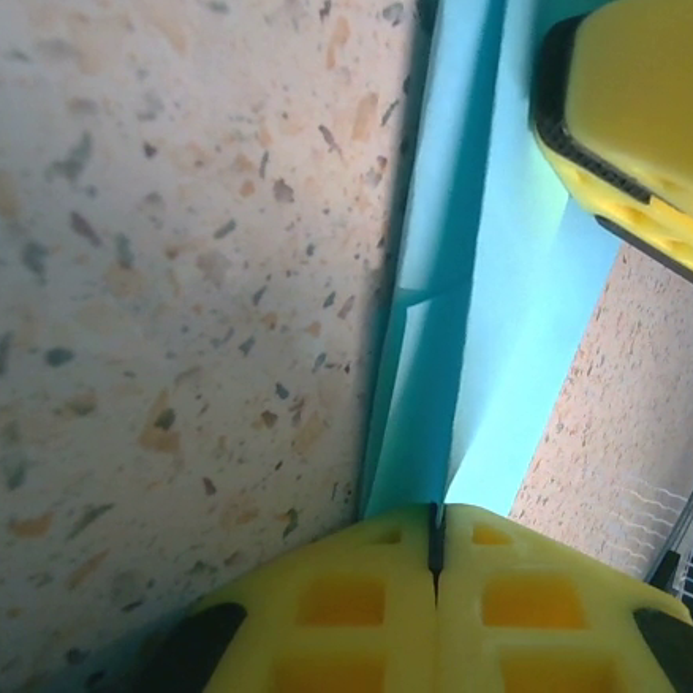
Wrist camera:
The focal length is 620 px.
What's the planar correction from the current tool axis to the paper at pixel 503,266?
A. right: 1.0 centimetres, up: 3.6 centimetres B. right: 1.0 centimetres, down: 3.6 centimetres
A
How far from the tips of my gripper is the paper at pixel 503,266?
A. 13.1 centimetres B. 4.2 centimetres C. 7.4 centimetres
B
